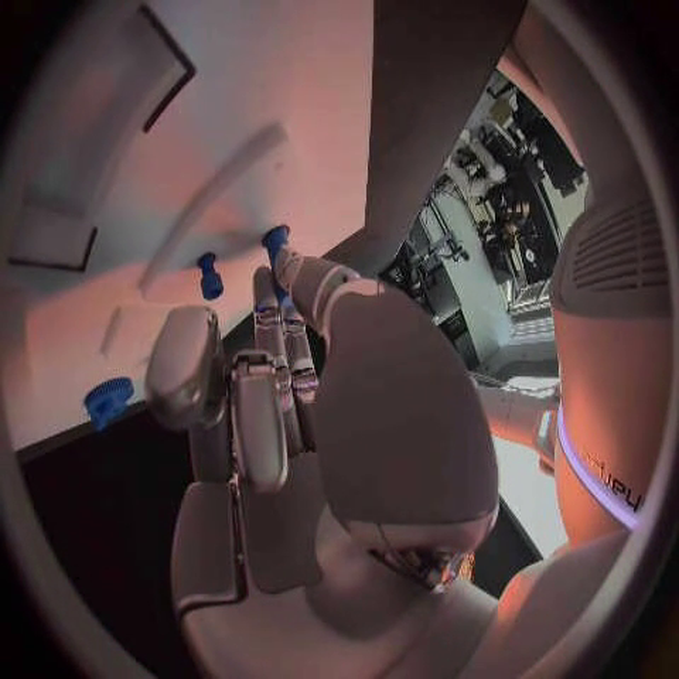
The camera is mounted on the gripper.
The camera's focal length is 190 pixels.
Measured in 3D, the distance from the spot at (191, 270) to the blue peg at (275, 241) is 2.2 inches.
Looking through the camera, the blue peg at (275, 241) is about 4.5 inches away.
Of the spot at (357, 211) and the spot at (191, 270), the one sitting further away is the spot at (357, 211).
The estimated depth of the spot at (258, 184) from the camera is 3.1 inches.
